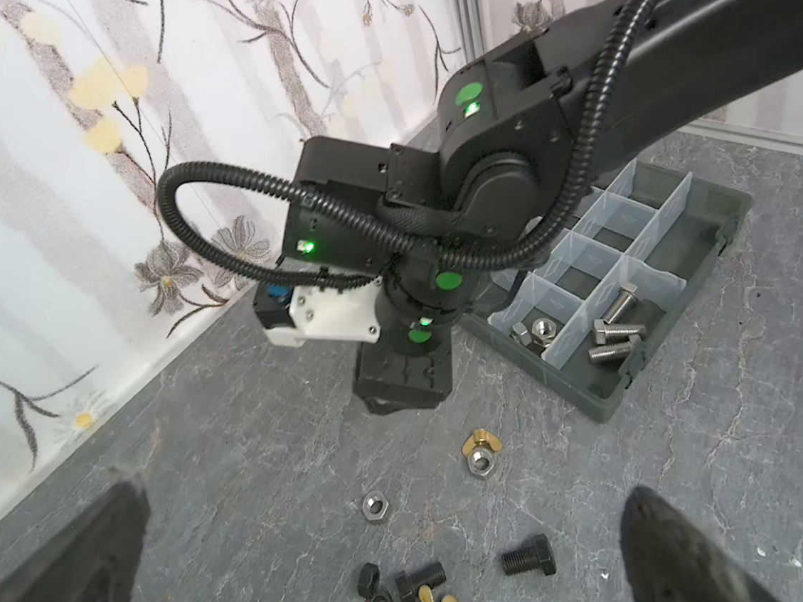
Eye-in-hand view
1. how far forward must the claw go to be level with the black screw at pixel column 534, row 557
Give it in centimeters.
16.7 centimeters.
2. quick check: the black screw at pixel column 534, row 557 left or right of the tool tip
Right.
